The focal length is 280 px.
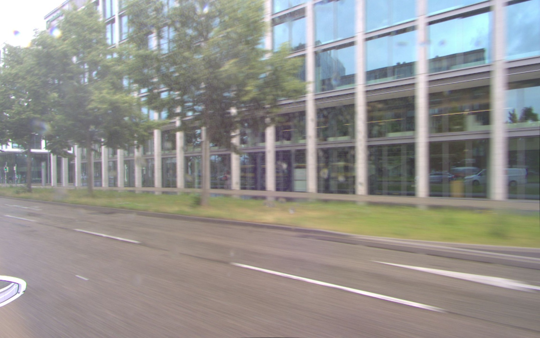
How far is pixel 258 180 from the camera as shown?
28.1 metres

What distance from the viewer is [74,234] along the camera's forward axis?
710cm

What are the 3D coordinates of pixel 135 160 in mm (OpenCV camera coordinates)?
(-16125, -1573, 32964)

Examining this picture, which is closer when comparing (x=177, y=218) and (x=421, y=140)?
(x=177, y=218)

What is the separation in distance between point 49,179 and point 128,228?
199 feet

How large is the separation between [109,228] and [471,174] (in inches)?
782

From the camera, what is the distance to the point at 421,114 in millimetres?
17141

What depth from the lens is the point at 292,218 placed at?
8.77 m

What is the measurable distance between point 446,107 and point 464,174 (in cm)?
434

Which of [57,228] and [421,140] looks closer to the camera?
[57,228]

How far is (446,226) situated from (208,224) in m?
6.92

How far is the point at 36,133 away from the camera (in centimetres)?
2309

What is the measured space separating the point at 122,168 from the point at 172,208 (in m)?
28.2

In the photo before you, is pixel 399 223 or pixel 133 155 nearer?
pixel 399 223

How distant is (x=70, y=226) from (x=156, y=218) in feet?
8.67

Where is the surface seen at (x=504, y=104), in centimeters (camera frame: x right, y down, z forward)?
(1274, -363, 1501)

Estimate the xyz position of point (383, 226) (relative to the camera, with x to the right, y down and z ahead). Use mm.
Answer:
(3242, 1434, 7937)

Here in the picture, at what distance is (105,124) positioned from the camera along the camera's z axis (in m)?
15.7

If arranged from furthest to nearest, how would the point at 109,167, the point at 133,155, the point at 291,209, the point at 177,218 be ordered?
the point at 109,167 > the point at 133,155 > the point at 291,209 > the point at 177,218

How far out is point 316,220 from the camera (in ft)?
29.1

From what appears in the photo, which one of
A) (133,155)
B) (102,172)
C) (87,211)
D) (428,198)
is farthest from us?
(102,172)

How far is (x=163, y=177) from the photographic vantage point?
3593 cm

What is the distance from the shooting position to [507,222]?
6486 millimetres
